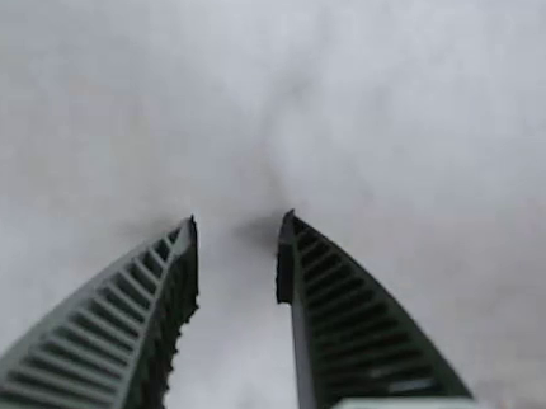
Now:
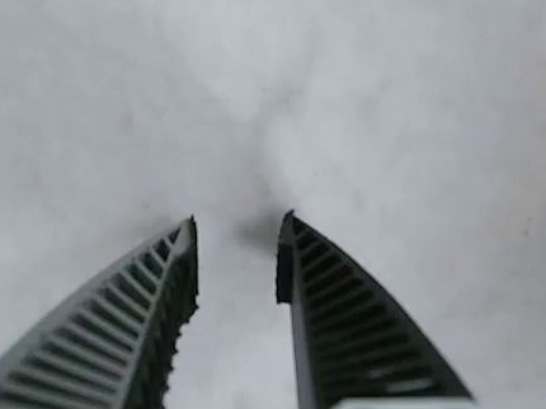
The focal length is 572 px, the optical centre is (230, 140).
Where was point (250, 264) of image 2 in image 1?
[252, 262]
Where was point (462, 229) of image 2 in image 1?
[469, 225]
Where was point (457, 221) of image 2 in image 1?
[464, 217]
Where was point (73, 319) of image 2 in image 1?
on the gripper
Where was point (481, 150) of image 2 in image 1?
[489, 146]
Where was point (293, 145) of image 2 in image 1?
[300, 140]
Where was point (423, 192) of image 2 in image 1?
[430, 188]
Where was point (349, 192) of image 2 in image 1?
[356, 188]
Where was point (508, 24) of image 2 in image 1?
[518, 19]
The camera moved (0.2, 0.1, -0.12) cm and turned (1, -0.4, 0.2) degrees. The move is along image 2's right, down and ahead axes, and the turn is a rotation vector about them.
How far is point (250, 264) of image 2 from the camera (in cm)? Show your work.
Same point in image 1: (252, 262)
Lens distortion: small
Corrected for the turn = (252, 262) rotated by (-1, 0.4, -0.2) degrees = (257, 272)
Disparity in y = 272 - 264 = 8 px, too small to triangulate
Depth ≈ 13.1 cm
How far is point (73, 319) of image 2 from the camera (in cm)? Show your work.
Same point in image 1: it moves with the camera, so can't triangulate
Depth ≈ 9.4 cm
